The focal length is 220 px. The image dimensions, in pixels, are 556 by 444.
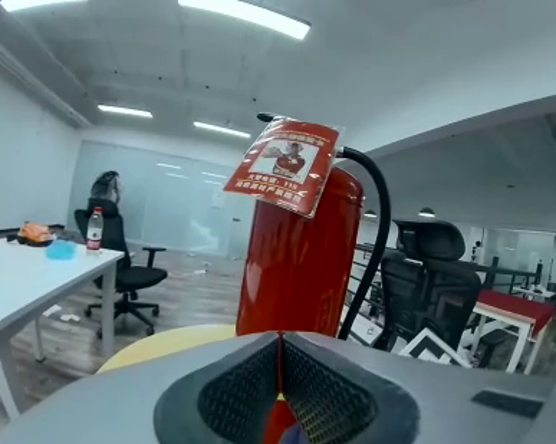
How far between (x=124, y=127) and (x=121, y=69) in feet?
5.23

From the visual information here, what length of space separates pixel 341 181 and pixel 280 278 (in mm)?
122

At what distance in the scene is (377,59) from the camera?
2.44 meters

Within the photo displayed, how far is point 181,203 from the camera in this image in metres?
5.14

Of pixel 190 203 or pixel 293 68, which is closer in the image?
pixel 293 68

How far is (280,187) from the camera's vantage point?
0.649 feet

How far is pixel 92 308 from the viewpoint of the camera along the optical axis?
152.8 cm

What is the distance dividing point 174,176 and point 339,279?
5686mm

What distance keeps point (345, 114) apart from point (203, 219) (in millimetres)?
3977

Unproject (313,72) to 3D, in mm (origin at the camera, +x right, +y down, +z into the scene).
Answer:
(607, -2558, 3276)

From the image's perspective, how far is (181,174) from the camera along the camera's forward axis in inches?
203.47

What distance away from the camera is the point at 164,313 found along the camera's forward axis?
193.9 cm

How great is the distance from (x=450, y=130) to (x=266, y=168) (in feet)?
7.41

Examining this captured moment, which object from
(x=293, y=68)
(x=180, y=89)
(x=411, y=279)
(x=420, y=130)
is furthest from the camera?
(x=180, y=89)

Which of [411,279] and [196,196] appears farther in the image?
[196,196]

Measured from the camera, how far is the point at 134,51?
296.0 centimetres

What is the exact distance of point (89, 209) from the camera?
5.116 ft

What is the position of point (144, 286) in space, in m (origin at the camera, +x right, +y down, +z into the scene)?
(-1.040, 0.499, 1.497)

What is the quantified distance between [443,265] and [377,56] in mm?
3081

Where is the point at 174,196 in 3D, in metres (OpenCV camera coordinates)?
(-2.570, -0.652, 5.095)

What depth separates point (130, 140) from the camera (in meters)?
4.77

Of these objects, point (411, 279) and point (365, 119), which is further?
point (365, 119)

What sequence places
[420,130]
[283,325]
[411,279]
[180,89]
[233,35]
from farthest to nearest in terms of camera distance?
[180,89] > [233,35] > [420,130] > [411,279] > [283,325]
